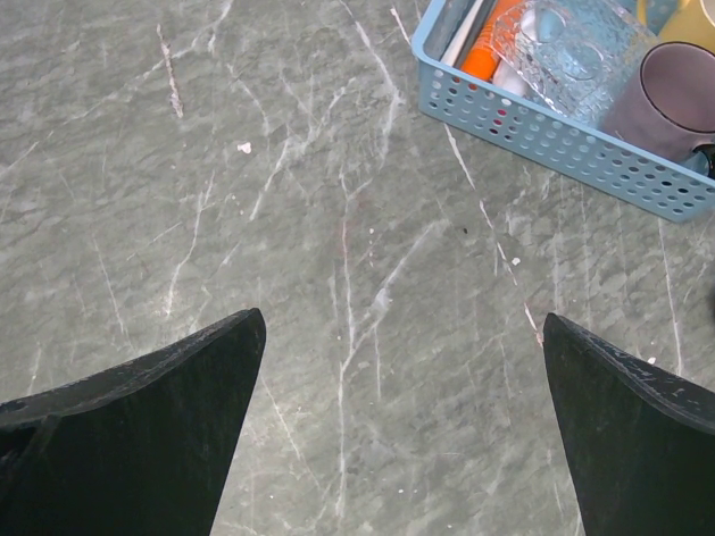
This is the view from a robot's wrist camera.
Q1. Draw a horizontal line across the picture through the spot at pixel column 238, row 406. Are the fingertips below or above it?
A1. Above.

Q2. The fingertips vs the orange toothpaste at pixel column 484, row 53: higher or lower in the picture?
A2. Lower.

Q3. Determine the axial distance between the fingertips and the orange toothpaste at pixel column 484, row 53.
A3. 35.3 cm.

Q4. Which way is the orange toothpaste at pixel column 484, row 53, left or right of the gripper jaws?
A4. Right.

